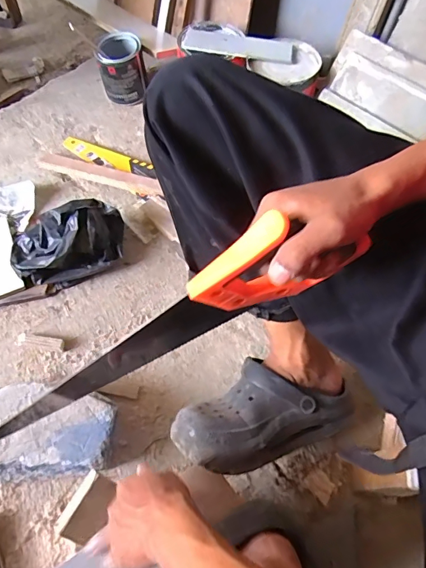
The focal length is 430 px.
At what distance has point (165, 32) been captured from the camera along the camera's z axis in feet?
3.416

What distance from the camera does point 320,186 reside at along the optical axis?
343 mm

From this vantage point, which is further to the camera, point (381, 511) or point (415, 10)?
point (415, 10)

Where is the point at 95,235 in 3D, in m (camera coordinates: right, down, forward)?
(-0.207, -0.087, 0.738)

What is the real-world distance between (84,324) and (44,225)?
0.615ft

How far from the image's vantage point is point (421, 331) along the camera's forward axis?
0.412m

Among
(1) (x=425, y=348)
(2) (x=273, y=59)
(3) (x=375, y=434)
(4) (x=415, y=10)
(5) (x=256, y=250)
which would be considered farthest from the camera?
(2) (x=273, y=59)

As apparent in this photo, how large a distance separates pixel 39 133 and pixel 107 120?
0.159 meters

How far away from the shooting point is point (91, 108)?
3.244 ft

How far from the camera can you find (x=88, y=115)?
3.210 ft

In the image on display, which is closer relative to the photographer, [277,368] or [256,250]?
[256,250]

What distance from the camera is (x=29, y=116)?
0.957 m

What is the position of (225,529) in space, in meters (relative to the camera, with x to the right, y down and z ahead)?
(0.012, 0.265, 0.507)

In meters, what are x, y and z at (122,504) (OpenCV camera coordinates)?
(-0.094, 0.222, 0.462)

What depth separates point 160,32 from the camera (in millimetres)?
1049

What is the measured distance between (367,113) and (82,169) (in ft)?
1.955

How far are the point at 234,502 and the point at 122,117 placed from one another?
822 mm

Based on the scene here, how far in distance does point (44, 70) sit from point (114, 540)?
3.659ft

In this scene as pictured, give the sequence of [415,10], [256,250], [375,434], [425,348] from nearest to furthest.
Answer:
1. [256,250]
2. [425,348]
3. [375,434]
4. [415,10]

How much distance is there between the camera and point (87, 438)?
596 mm

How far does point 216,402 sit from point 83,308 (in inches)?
11.38

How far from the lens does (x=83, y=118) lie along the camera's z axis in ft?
3.196

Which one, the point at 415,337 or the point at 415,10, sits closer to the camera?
the point at 415,337
